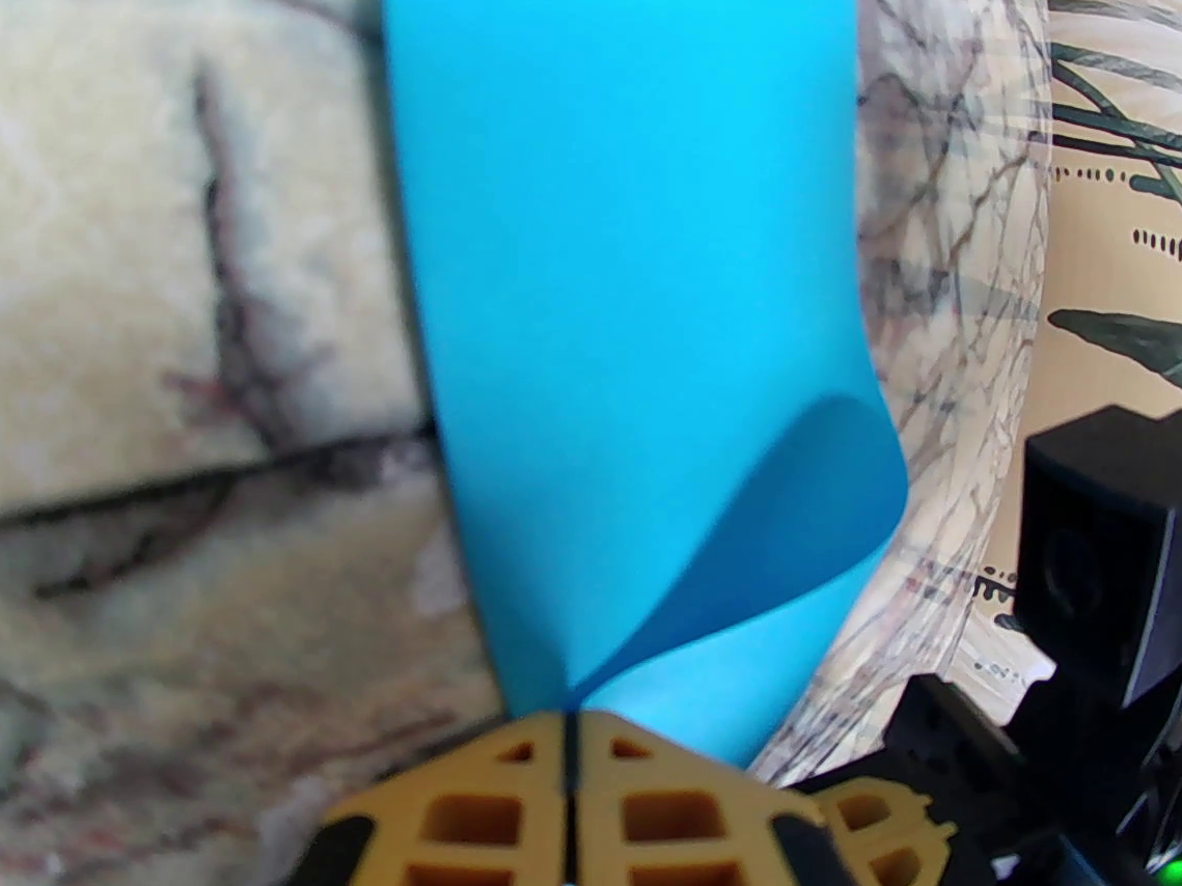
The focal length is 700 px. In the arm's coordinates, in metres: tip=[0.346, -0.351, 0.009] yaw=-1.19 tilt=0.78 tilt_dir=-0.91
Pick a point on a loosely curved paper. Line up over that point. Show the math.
Loosely curved paper: pixel (622, 71)
Going straight down, the gripper lands at: (535, 714)
Error right in the image ≈ 0.007 m
Error up in the image ≈ 0.084 m
Image right, in the arm's axes = (cos(yaw), sin(yaw)) = (cos(-1.19), sin(-1.19)) = (0.372, -0.928)
Image up, in the arm's axes = (-sin(yaw), cos(yaw)) = (0.928, 0.372)
Move = error right × image right + error up × image up = 0.007 × (0.372, -0.928) + 0.084 × (0.928, 0.372) = (0.081, 0.025) m
New position = tip + move = (0.346, -0.351) + (0.081, 0.025) = (0.427, -0.326) m
Distance to move = √(0.081² + 0.025²) = 0.085 m
Lined up before moving (within 0.02 m)? 0.085 ≥ 0.02, so no
